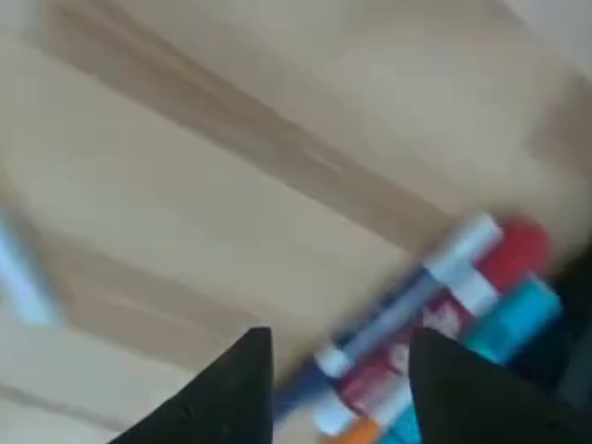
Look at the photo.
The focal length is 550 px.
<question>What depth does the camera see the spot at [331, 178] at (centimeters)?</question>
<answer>19.8 cm.</answer>
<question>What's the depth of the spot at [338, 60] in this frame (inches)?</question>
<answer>7.0 in.</answer>
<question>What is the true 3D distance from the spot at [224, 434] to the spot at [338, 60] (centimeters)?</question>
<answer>14.0 cm.</answer>
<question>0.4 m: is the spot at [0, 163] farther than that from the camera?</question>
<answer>No.</answer>
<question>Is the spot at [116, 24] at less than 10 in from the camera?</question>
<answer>Yes.</answer>
